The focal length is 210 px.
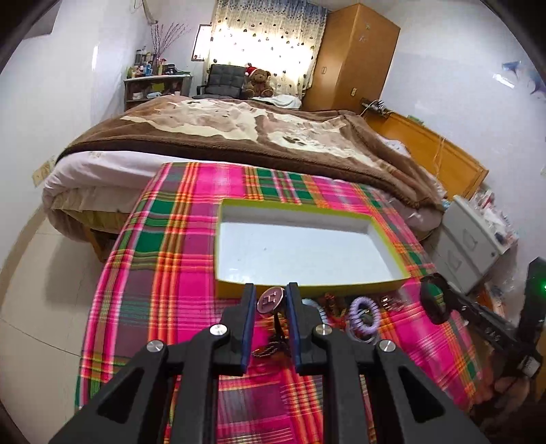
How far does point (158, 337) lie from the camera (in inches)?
6.63

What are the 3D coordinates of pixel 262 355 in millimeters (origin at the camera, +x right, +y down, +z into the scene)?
(-7, 118, 184)

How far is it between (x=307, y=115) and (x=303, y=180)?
1541 mm

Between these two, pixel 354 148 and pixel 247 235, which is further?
pixel 354 148

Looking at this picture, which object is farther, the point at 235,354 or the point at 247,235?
the point at 247,235

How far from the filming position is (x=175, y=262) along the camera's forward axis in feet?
0.79

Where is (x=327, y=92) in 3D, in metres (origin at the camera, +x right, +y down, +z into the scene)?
(0.611, -1.510, 1.777)

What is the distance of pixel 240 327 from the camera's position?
78 millimetres

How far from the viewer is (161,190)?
337 millimetres

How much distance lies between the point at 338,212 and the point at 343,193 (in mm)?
155

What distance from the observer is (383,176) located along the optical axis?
694 millimetres

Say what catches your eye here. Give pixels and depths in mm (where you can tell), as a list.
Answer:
- round silver pendant [271, 299]: 119 mm
- purple coil band [363, 314]
- bed [259, 136]: 838 mm
- yellow-green tray [307, 288]: 222 mm

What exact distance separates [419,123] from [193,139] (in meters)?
1.74

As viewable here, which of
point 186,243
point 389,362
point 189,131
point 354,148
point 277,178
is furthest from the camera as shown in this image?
point 354,148

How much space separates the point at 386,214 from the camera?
0.46 m

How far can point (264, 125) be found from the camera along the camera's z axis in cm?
107.5

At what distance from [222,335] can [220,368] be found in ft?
0.04

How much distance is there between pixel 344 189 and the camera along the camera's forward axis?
50.5 cm
